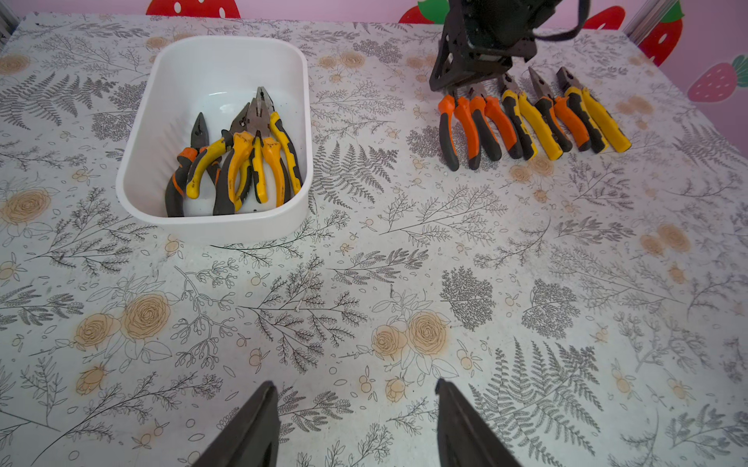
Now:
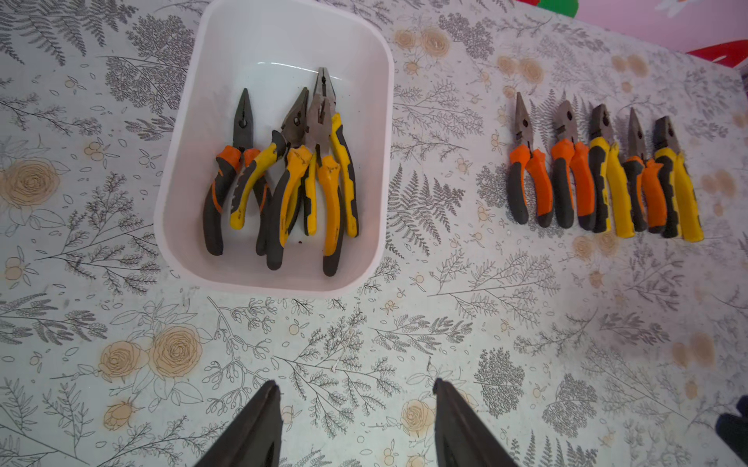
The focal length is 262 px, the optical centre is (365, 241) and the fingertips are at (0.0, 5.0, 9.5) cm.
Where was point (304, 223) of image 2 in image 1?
[255, 192]
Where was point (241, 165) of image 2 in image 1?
[197, 158]
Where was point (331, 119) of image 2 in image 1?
[269, 115]
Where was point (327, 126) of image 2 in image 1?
[266, 119]
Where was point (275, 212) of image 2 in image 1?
[223, 176]
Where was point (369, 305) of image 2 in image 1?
[324, 250]
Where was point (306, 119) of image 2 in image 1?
[247, 116]
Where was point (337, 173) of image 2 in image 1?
[277, 149]
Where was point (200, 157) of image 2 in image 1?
[166, 160]
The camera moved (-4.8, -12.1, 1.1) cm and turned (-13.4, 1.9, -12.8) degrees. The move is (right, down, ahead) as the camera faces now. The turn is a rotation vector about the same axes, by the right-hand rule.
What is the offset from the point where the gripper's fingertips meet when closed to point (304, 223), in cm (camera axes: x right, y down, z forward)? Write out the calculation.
Same point in image 1: (255, 192)
Lens distortion: small
Without the rotation = (255, 192) rotated by (13.4, -1.9, 12.8) degrees = (257, 96)
Shift in y = 96 - 223 = -127 px
Pixels from centre = 96 - 241 = -145 px
Depth = (focal length × move down - pixels from centre × move ahead) / shift = (262 × (-12.1) - (-145) × 1.1) / (-127) = (-3170.2 - (-159.5)) / (-127) = -3010.7 / (-127) = 23.7 cm
Right of the camera = (x - centre x) × depth / focal length = (304 - 365) × 23.7 / 262 = -5.5 cm
Down from the camera = (y - centre y) × depth / focal length = (223 - 241) × 23.7 / 262 = -1.6 cm
Offset = (right, down, depth) - fingertips = (-5.5, -1.6, 23.7) - (0.0, 5.0, 9.5) = (-5.5, -6.6, 14.2) cm
Is that point where the fingertips would close? no
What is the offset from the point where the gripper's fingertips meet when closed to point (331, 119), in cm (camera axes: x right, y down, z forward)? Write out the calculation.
Same point in image 1: (269, 115)
Lens distortion: small
Without the rotation = (269, 115) rotated by (13.4, -1.9, 12.8) degrees = (285, 2)
Shift in y = 2 - 119 = -117 px
Pixels from centre = 2 - 241 = -239 px
Depth = (focal length × move down - pixels from centre × move ahead) / shift = (262 × (-12.1) - (-239) × 1.1) / (-117) = (-3170.2 - (-262.9)) / (-117) = -2907.3 / (-117) = 24.8 cm
Right of the camera ≈ -3.2 cm
Down from the camera ≈ -10.9 cm
Offset = (right, down, depth) - fingertips = (-3.2, -10.9, 24.8) - (0.0, 5.0, 9.5) = (-3.2, -15.9, 15.3) cm
Is that point where the fingertips would close? no
